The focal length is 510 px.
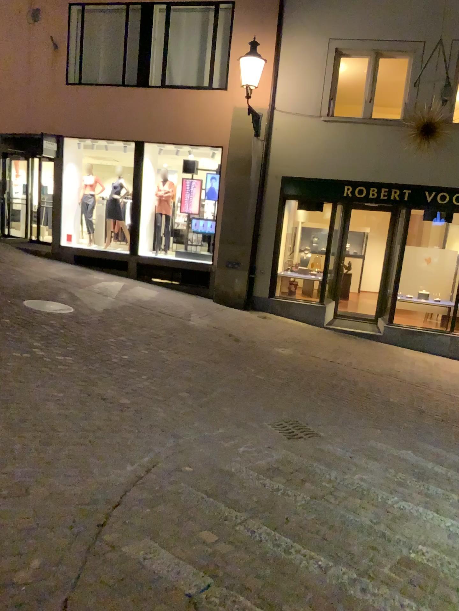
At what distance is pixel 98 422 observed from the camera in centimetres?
389

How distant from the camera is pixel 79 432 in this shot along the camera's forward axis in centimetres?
364

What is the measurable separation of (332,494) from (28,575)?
6.66 ft

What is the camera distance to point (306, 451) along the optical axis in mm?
4230

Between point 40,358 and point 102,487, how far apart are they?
7.84ft

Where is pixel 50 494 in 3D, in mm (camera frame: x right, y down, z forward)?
(-953, 1045, 2721)

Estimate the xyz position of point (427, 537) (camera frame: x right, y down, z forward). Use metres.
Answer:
(1.18, 1.41, 3.01)

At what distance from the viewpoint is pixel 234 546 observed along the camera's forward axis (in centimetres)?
249

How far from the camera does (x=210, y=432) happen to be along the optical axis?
14.0 ft

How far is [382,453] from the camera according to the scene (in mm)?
4531

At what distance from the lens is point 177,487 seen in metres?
3.09

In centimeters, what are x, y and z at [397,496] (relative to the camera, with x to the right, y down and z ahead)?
(118, 139, 358)

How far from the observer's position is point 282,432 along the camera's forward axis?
15.2ft

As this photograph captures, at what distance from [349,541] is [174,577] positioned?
1095 mm

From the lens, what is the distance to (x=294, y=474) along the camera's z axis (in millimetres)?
3646
